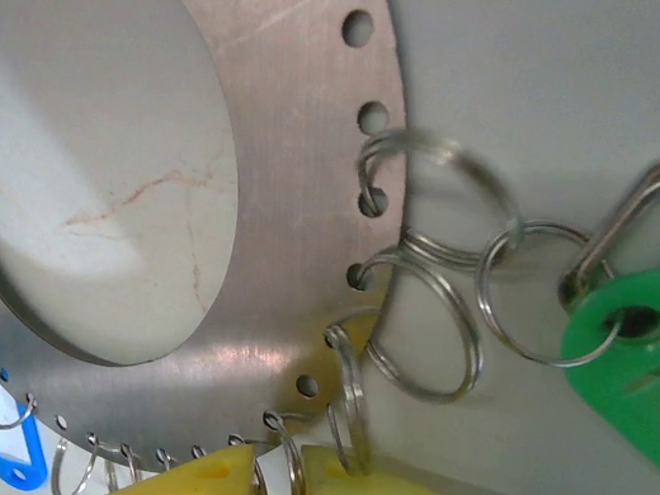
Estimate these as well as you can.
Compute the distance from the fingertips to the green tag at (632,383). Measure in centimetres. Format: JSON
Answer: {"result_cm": 5.9}
